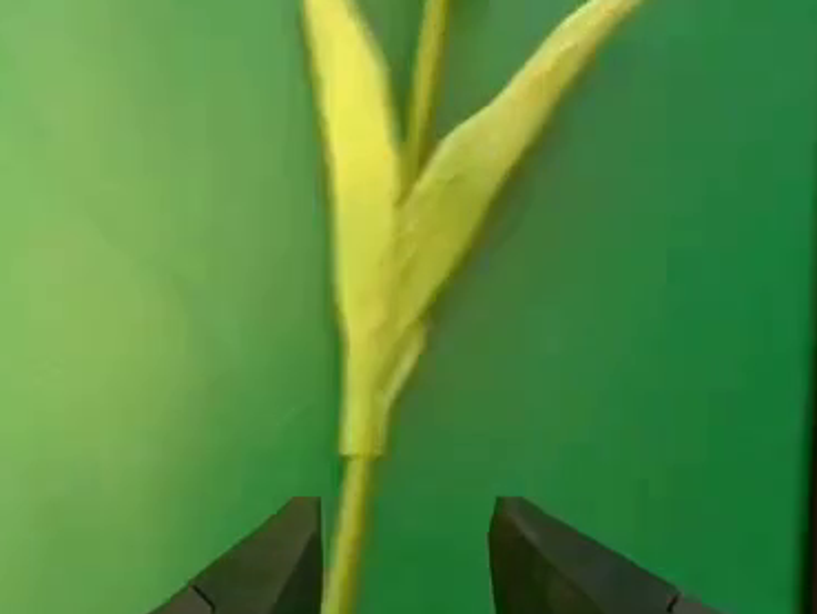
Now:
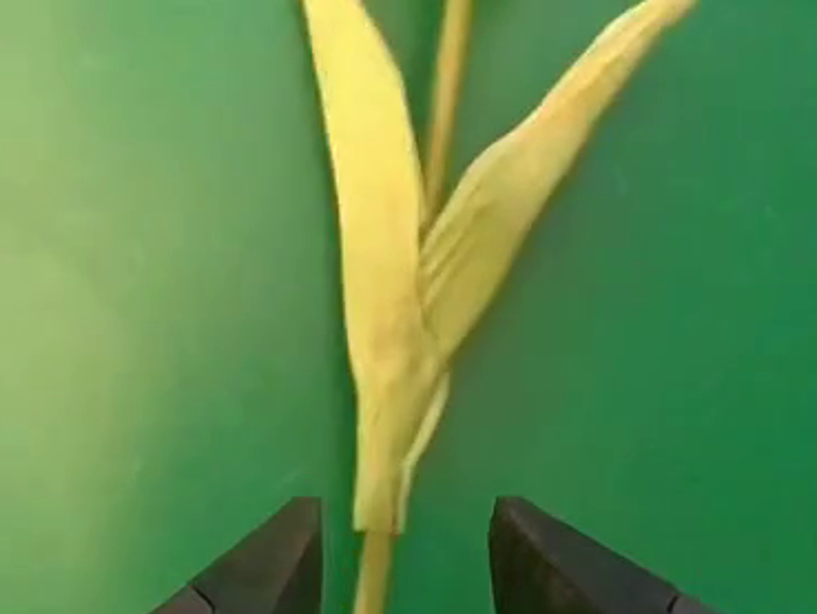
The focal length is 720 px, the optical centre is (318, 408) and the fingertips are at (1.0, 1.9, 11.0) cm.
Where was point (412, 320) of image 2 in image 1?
[392, 275]
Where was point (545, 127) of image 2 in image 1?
[509, 109]
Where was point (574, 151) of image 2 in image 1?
[536, 131]
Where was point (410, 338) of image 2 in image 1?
[390, 291]
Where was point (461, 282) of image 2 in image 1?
[434, 244]
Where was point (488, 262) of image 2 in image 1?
[457, 228]
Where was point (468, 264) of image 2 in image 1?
[439, 230]
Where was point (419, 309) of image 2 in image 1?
[397, 265]
